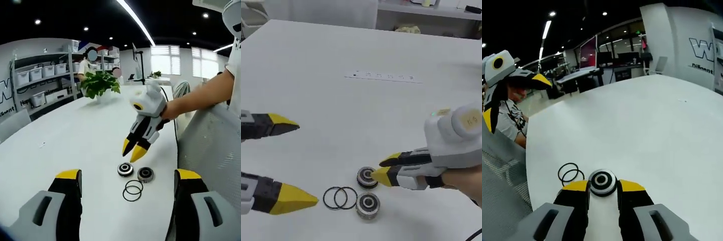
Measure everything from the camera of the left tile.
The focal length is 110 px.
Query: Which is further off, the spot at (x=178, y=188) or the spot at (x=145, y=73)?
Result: spot at (x=145, y=73)
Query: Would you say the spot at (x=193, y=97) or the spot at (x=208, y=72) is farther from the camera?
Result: spot at (x=208, y=72)
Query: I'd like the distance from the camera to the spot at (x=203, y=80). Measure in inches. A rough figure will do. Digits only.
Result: 148
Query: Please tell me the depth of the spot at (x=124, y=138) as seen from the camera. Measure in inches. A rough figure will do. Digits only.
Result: 17
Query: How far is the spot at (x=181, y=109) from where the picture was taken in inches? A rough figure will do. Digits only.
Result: 11
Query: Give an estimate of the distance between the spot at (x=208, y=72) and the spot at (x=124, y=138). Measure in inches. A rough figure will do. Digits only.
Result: 248
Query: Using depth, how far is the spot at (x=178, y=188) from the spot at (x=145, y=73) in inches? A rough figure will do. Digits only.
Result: 236
